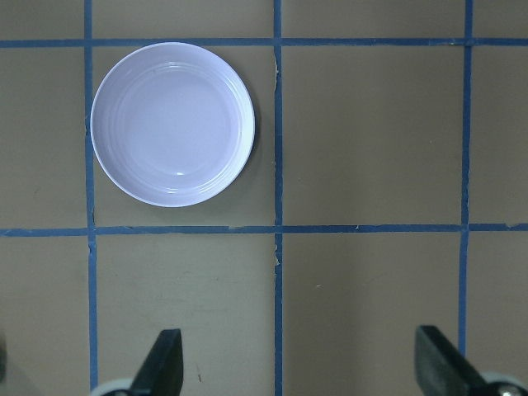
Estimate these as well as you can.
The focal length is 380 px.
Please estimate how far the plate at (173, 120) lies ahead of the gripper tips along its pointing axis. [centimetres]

34.8 cm

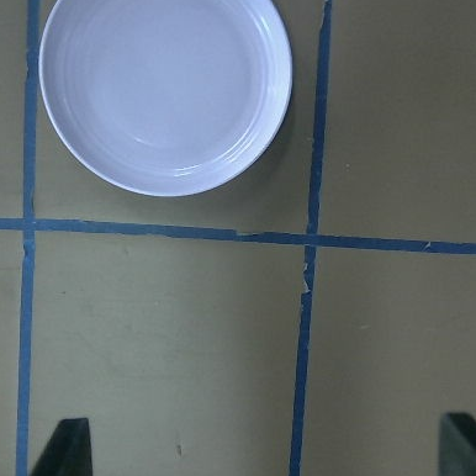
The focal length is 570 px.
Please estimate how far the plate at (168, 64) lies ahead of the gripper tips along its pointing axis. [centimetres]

33.9 cm

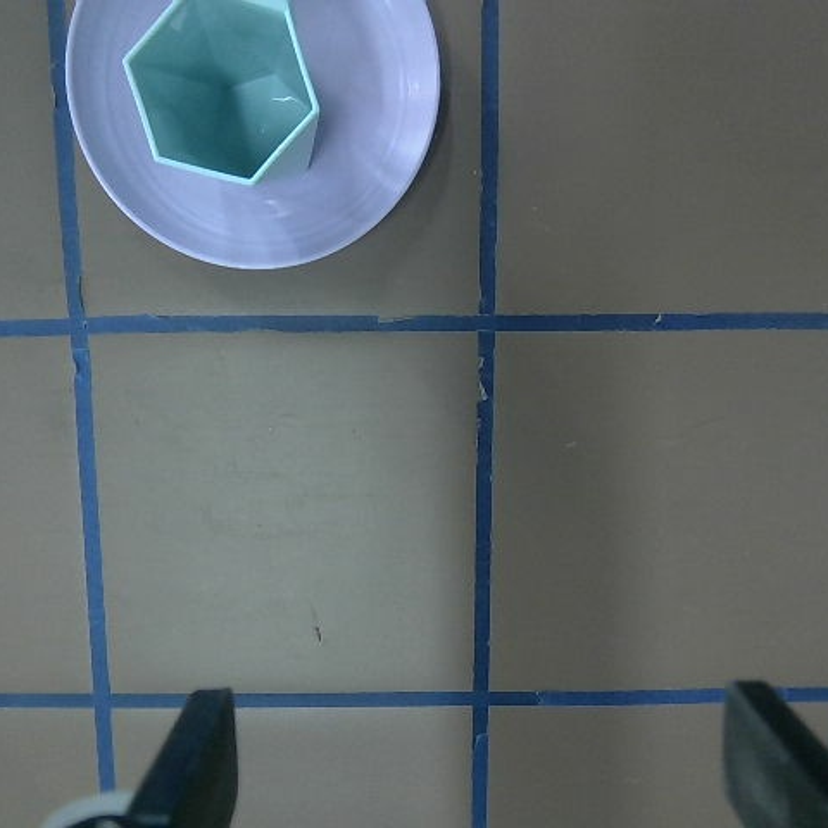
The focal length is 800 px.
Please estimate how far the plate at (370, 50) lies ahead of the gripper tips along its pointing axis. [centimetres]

31.7 cm

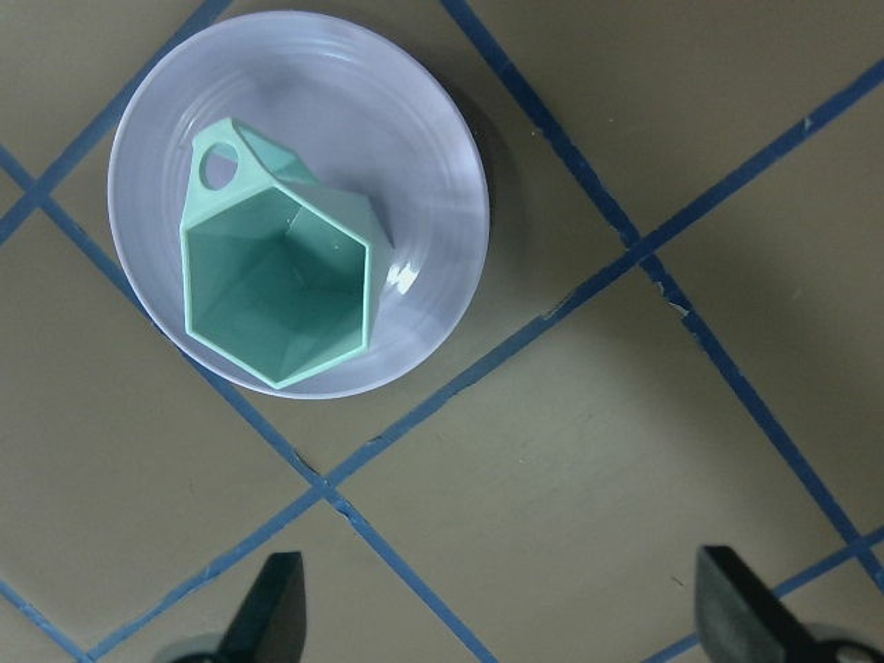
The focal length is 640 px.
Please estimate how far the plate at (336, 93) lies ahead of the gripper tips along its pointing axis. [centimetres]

19.1 cm

